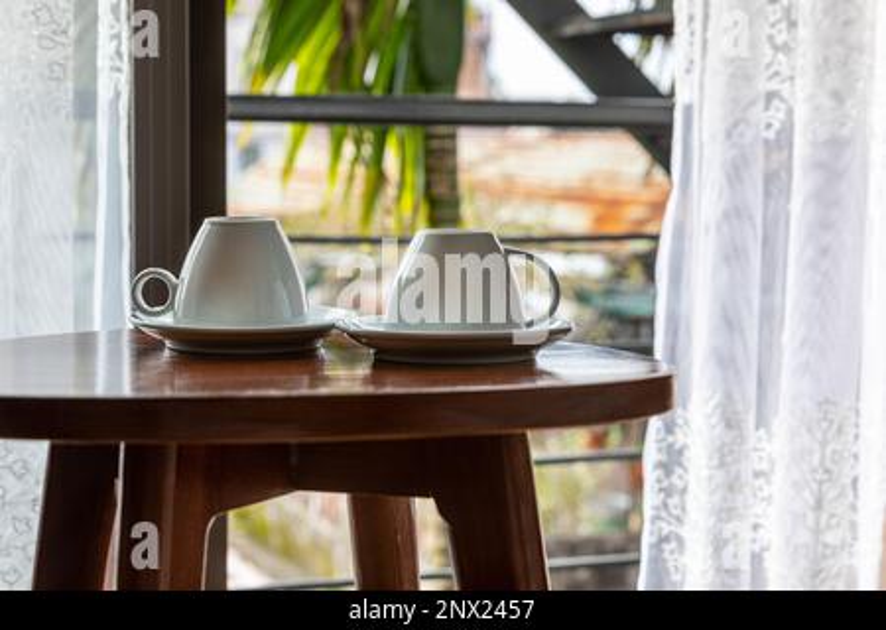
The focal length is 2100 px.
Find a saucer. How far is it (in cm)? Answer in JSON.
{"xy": [451, 341], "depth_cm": 132.8}
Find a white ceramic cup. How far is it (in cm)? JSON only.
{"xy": [231, 278], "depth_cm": 137.8}
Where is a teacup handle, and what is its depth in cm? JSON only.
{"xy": [550, 278], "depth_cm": 138.4}
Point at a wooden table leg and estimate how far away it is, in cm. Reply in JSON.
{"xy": [491, 512], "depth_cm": 131.3}
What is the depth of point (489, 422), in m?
1.233
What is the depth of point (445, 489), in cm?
133.4
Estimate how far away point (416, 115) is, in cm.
188.8
